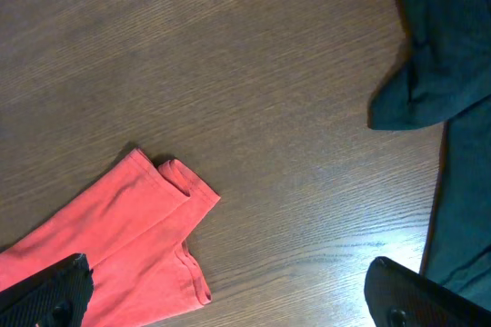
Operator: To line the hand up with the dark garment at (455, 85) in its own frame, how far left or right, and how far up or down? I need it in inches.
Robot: Shift 8.1 in to the right and 1.0 in up.
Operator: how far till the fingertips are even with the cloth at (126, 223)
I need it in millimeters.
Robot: About 183 mm.
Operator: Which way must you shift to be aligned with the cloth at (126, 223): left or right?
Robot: Left, as far as I can tell.
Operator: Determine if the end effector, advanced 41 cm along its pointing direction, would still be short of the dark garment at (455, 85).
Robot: no
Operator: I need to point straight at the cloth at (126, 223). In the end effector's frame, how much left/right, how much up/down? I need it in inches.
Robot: To center the cloth at (126, 223) on the tool axis, the gripper moves 4.3 in to the left and 4.6 in down.
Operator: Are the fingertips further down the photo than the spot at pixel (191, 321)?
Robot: No.
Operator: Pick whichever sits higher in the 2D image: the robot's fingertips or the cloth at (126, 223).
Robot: The cloth at (126, 223) is higher in the 2D image.
